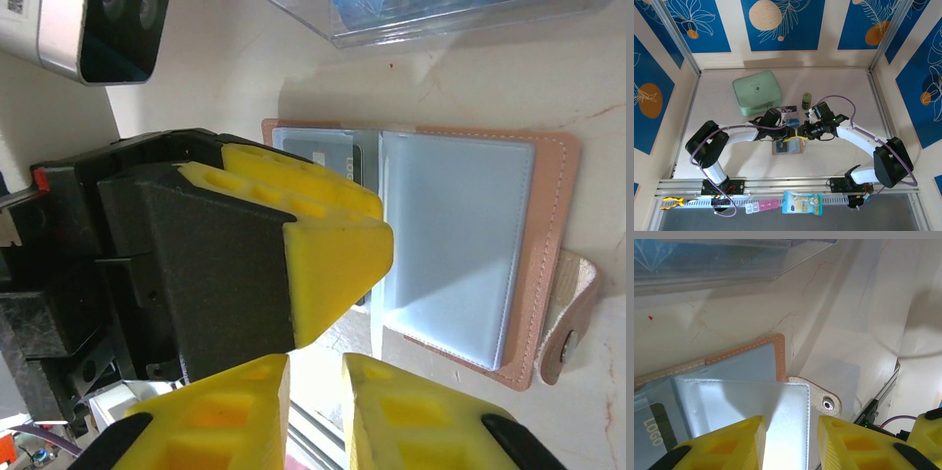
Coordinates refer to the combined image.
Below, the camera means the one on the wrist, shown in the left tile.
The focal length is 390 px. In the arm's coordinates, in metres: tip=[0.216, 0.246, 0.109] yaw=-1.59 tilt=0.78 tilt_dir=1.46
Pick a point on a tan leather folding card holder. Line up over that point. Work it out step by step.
Tan leather folding card holder: pixel (553, 196)
Spot straight below the gripper: (478, 255)
Offset right in the picture ≈ 0.019 m
Offset up in the picture ≈ 0.029 m
Picture right, in the arm's axes = (cos(yaw), sin(yaw)) = (cos(-1.59), sin(-1.59)) = (-0.019, -1.000)
Picture up, in the arm's axes = (-sin(yaw), cos(yaw)) = (1.000, -0.019)
Move = offset right · picture right + offset up · picture up = 0.019 · (-0.019, -1.000) + 0.029 · (1.000, -0.019) = (0.029, -0.020) m
Target = tip + move = (0.216, 0.246) + (0.029, -0.020) = (0.245, 0.226) m
Length of the move = √(0.029² + (-0.020)²) = 0.035 m
Lined up before the move (within 0.02 m)? 0.035 ≥ 0.02, so no
